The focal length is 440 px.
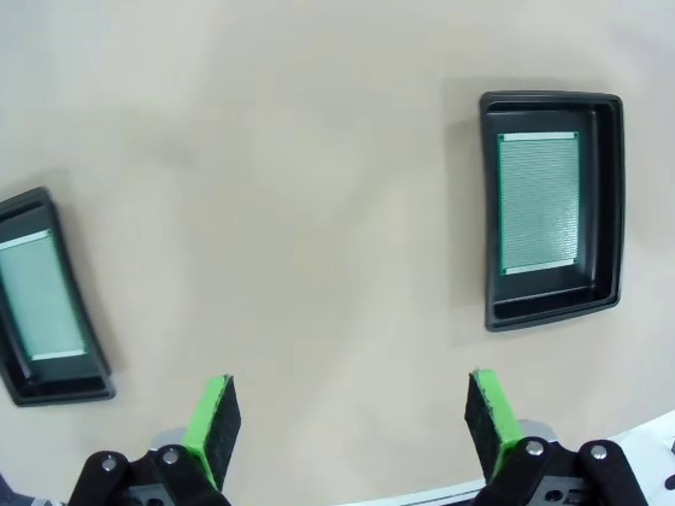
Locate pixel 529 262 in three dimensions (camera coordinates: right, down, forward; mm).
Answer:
(167, 8, 353)

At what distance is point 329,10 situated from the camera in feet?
0.968

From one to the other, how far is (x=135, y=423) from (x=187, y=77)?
323 mm

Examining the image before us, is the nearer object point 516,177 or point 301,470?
point 516,177

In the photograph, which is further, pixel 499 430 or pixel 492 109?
pixel 492 109

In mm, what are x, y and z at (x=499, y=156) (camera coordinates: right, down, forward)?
(131, -79, 328)

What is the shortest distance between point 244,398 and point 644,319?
0.418m

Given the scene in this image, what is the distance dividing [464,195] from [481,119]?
0.219 feet

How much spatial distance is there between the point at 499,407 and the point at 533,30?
0.322 meters

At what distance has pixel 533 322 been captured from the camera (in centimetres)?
33.4

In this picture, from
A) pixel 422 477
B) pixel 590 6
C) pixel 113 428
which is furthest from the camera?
pixel 422 477

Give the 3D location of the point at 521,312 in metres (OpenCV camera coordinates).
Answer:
(0.155, 0.051, 0.342)

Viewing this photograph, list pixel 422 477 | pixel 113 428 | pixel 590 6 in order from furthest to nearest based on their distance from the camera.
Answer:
pixel 422 477 → pixel 113 428 → pixel 590 6

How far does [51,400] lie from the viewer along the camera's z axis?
338mm

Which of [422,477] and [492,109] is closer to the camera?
[492,109]

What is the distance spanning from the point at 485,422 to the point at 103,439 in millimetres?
419

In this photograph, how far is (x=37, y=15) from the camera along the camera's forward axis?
27.5cm

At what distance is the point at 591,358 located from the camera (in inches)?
15.20

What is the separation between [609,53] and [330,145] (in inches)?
10.65

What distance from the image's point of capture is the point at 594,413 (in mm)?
407

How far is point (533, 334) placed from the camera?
37.3 centimetres

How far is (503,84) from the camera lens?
1.034 feet

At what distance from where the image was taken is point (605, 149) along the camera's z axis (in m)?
0.319
